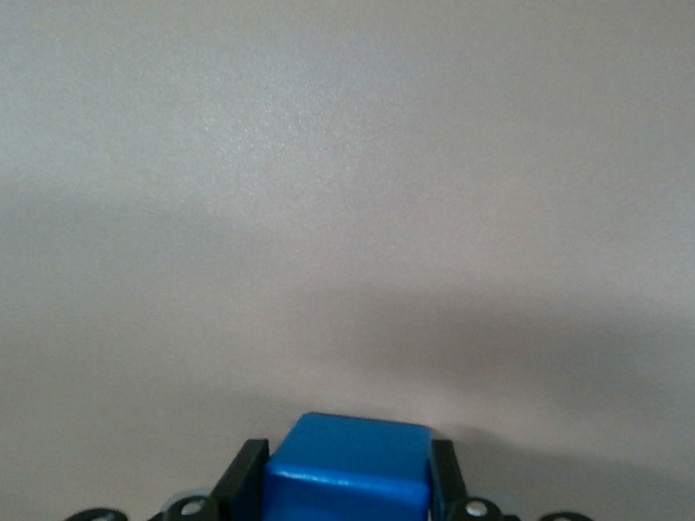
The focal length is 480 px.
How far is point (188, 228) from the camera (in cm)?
18.6
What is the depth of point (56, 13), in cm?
18.4
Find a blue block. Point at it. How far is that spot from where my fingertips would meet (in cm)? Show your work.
Where the fingertips would meet: at (351, 466), depth ≈ 16.4 cm
Blue block: at (346, 501), depth ≈ 13.5 cm
Ahead = object depth - fingertip depth = 13.5 - 16.4 = -2.9 cm
Right of the fingertips ≈ 0.0 cm
Down from the fingertips ≈ -0.1 cm
Distance = sqrt(ahead^2 + right^2 + down^2) = sqrt((-2.9)^2 + 0.0^2 + (-0.1)^2) = 2.9 cm
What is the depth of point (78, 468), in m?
0.201
